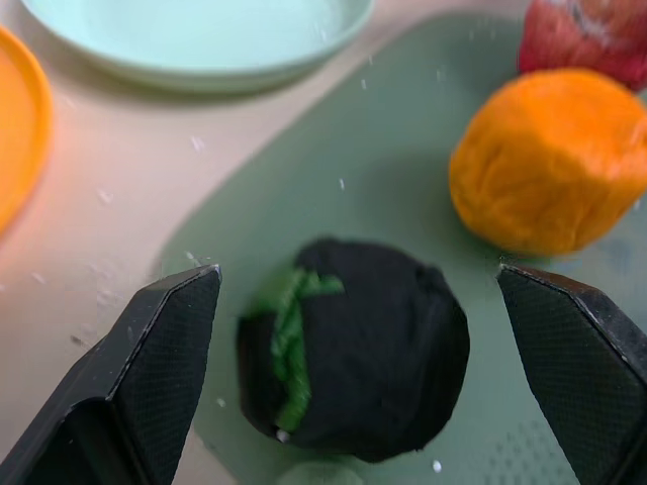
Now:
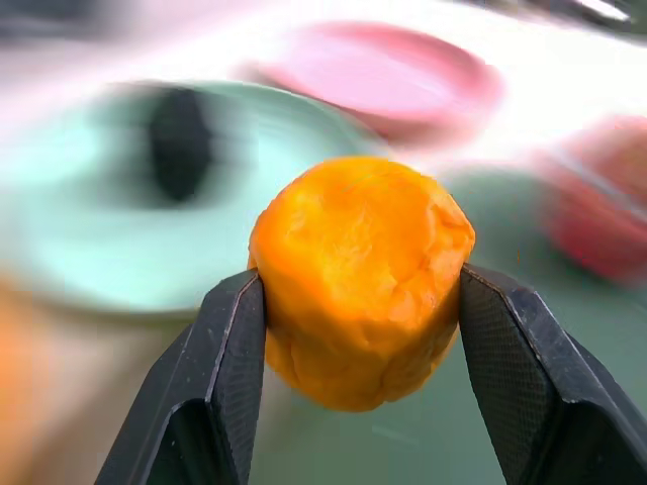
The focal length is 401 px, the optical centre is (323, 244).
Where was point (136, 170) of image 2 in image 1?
out of view
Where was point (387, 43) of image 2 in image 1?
out of view
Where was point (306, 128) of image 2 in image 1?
out of view
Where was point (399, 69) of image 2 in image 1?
out of view
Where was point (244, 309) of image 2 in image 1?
on the gripper
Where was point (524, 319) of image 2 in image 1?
on the gripper
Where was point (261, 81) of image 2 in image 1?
out of view
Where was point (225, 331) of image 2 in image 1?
on the gripper
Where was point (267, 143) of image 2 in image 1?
out of view
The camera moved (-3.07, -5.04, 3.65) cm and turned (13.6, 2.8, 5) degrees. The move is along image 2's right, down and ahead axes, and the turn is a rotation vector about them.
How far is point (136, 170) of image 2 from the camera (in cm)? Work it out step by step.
In image 1: out of view, so can't triangulate
Depth by eye ~ 22.4 cm
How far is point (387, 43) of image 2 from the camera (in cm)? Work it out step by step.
In image 1: out of view, so can't triangulate
Depth by eye ~ 40.5 cm
